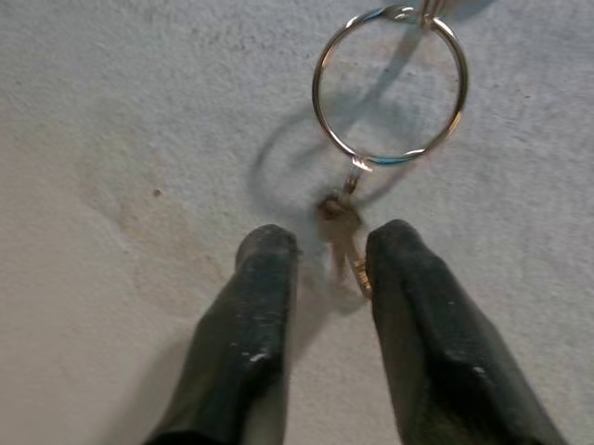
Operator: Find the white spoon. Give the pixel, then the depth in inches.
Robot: I can't see the white spoon here.
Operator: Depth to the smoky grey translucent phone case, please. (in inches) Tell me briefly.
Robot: There isn't a smoky grey translucent phone case in this view.
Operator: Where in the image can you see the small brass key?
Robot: (345, 247)
